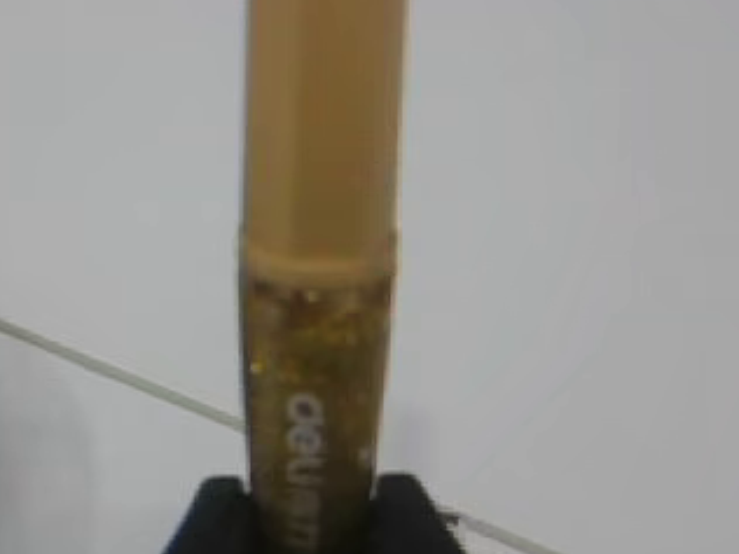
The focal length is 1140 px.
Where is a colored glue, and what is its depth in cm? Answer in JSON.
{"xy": [321, 220], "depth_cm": 9.4}
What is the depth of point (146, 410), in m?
0.359
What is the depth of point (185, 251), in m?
0.415
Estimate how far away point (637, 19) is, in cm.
54.7
